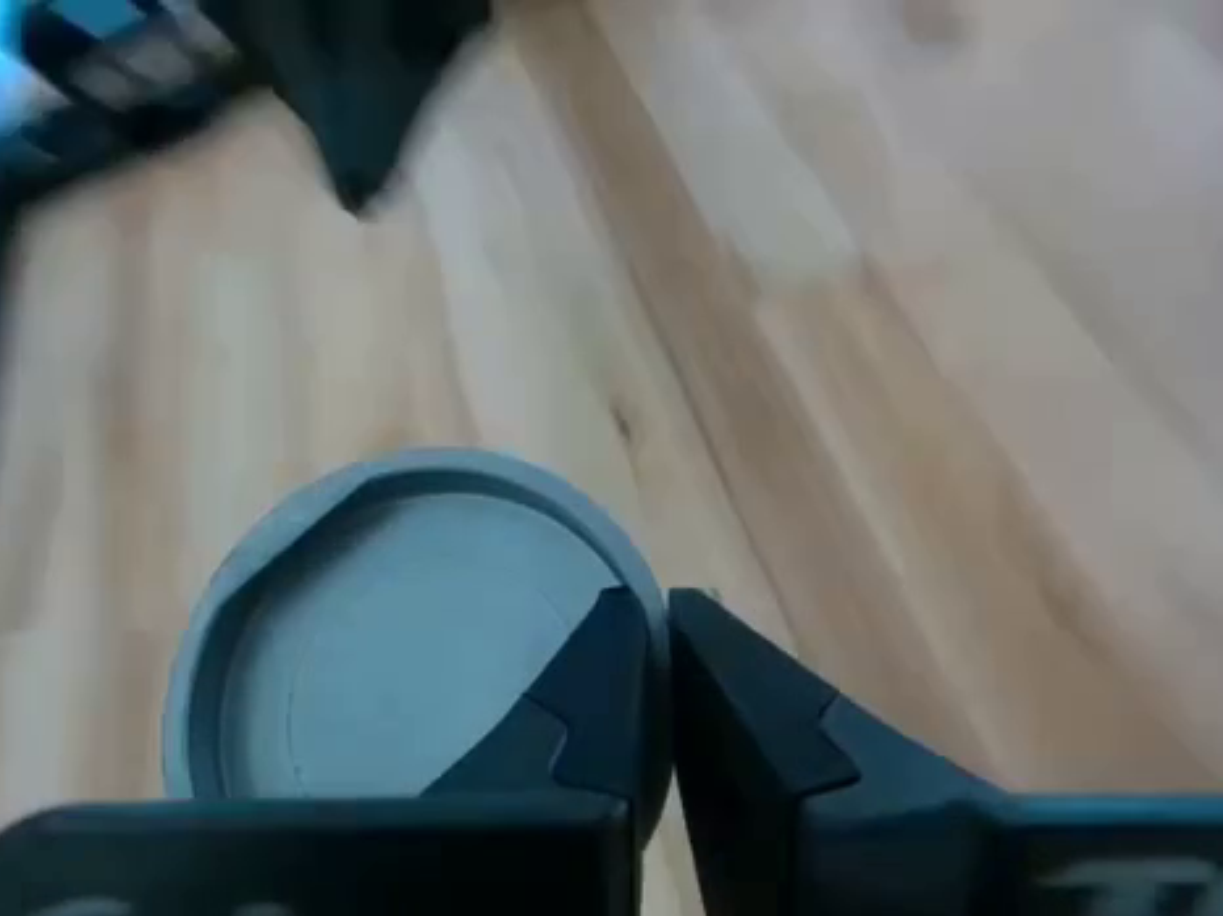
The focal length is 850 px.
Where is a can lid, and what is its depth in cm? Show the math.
Position in the image: (400, 594)
Opposite edges: (162, 735), (610, 521)
Apparent size = √((610 - 162)² + (735 - 521)²) = 496 px
Physical size ≈ 6.5 cm
Depth = focal length × physical size / apparent size = 850 × 6.5 / 496 = 11.1 cm
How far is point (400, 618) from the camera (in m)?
0.116
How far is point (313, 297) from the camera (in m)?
0.391
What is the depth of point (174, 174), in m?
0.485
